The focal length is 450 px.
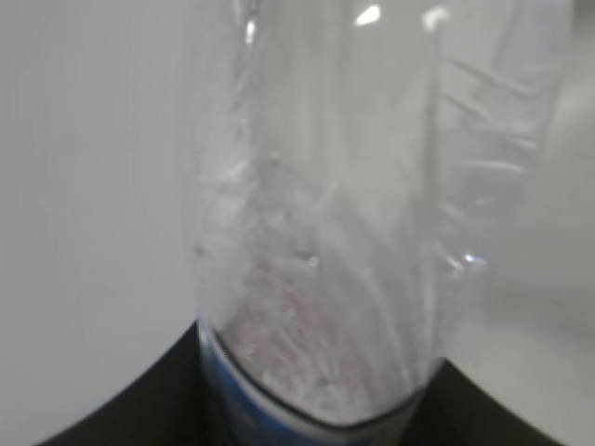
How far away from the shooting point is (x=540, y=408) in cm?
25.9

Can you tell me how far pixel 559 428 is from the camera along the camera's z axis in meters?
0.252

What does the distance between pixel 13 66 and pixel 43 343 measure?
0.178 meters

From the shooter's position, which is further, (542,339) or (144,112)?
(144,112)

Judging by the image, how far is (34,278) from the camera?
11.48 inches

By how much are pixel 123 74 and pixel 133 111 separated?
0.088 feet

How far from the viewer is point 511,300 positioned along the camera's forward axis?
0.844ft

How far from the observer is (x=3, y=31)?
0.961 ft

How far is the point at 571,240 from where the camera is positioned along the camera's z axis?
0.723ft

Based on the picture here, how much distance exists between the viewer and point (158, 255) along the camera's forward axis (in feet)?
1.065

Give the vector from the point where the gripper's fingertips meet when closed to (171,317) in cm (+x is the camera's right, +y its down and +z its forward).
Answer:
(-9.3, 4.4, 20.4)

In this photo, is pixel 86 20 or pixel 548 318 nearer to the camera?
pixel 548 318

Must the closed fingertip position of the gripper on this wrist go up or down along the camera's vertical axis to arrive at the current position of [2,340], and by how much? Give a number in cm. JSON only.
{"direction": "down", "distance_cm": 4.8}

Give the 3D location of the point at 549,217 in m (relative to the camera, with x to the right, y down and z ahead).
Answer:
(0.124, 0.004, 0.228)

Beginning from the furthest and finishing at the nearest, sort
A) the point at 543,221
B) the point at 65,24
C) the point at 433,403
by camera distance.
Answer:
1. the point at 65,24
2. the point at 543,221
3. the point at 433,403

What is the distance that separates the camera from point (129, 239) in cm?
31.7

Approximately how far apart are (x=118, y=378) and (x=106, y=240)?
3.66 inches

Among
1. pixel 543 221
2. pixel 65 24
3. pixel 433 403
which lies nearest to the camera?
pixel 433 403

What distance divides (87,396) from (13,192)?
0.139m

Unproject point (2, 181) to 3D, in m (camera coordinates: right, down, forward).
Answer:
(-0.186, -0.018, 0.288)

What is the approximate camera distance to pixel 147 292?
1.047ft

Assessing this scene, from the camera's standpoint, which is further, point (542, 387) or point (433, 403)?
point (542, 387)

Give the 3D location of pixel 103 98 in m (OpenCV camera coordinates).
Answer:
(-0.136, -0.076, 0.317)

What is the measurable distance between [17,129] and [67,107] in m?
0.033

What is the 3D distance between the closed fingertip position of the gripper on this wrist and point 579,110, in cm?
16.6

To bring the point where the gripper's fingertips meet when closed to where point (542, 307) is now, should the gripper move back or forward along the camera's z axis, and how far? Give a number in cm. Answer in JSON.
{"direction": "forward", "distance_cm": 12.2}

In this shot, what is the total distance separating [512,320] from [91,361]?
0.263 meters
